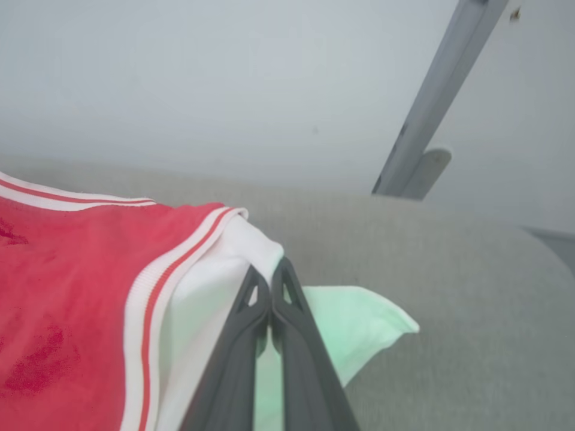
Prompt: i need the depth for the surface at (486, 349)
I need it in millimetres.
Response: ~240 mm.

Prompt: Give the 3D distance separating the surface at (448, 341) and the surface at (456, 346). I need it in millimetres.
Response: ~6 mm.

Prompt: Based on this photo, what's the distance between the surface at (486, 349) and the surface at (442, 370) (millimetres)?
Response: ~44 mm.

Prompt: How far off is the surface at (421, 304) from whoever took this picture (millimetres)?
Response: ~251 mm.

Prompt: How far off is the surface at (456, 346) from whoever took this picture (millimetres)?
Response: ~236 mm.

